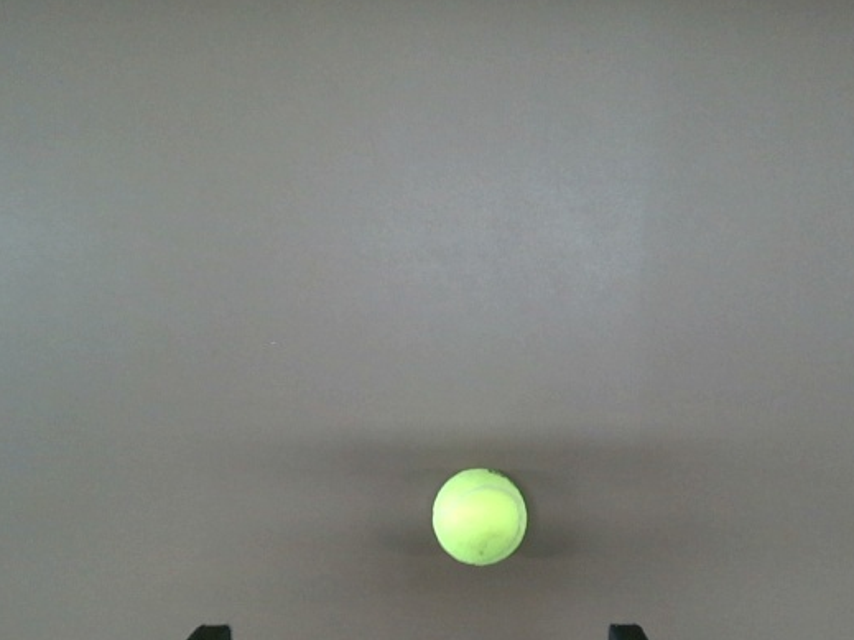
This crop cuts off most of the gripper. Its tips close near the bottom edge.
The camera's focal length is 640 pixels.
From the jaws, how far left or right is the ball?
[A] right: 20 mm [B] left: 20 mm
[A]
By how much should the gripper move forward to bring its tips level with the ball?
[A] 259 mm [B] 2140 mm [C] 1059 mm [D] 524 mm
[A]
